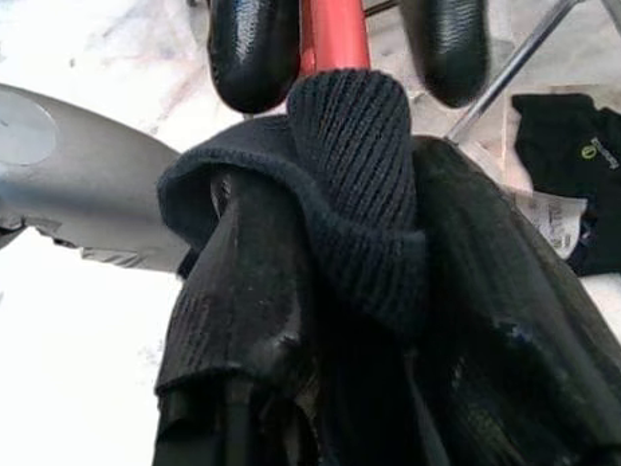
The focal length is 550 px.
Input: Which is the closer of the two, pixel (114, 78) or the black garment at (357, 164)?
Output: black garment at (357, 164)
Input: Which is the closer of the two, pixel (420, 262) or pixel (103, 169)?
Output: pixel (420, 262)
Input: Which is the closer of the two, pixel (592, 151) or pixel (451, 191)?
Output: pixel (451, 191)
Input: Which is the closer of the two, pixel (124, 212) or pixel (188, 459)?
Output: pixel (188, 459)
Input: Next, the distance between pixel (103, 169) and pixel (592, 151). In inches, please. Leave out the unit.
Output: 32.3
